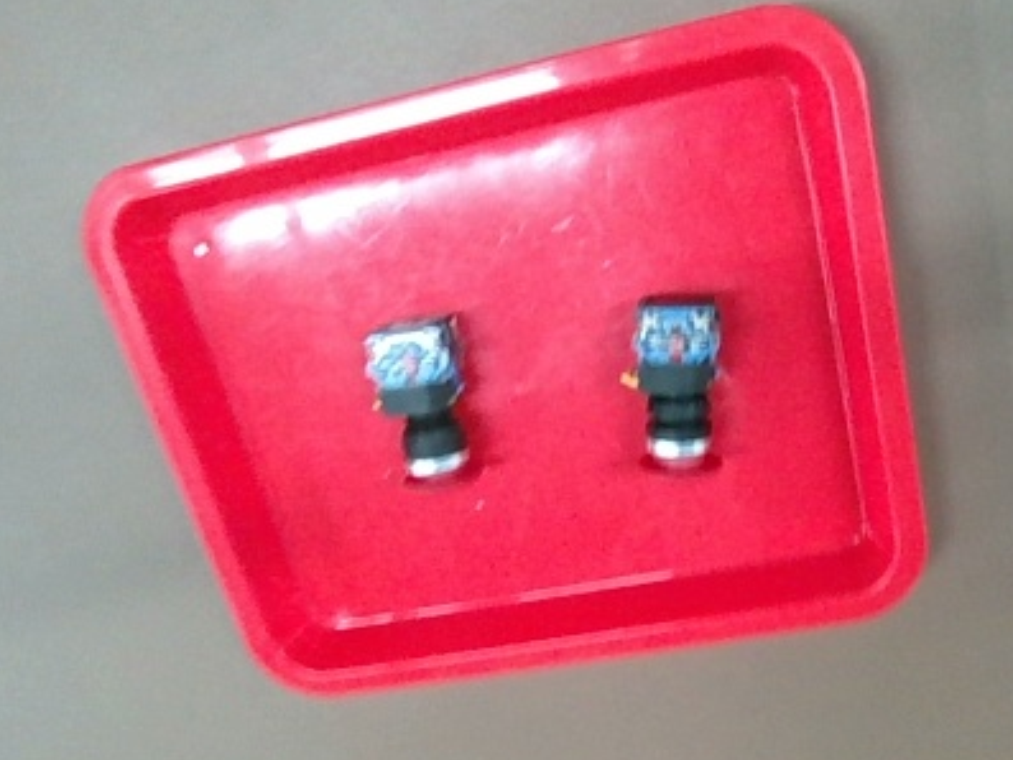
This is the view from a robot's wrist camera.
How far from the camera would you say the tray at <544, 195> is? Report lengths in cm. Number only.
42.6
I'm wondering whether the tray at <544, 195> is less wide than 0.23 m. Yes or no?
No
